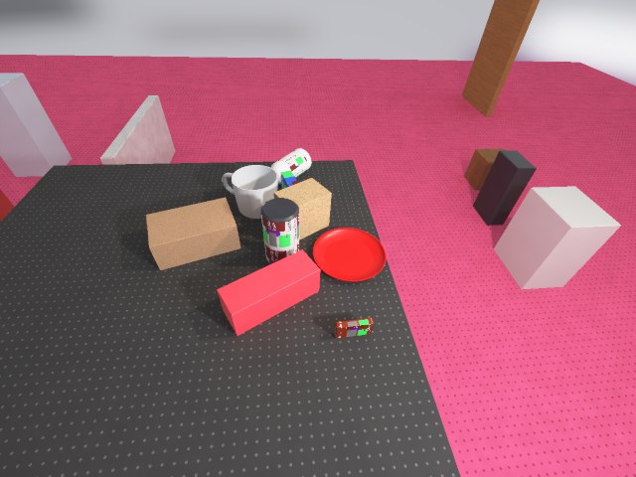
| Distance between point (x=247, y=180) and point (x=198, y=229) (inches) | 7.9 |
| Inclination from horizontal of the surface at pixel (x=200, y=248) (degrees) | 90 |
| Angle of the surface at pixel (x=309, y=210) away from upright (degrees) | 0 |
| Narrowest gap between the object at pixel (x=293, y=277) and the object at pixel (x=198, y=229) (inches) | 4.6 |
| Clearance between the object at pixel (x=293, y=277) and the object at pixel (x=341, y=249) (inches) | 1.0 |
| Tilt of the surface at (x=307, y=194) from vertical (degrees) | 90 |
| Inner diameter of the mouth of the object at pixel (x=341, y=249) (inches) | 5.5 |
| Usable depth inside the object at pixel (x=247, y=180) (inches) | 2.9 |
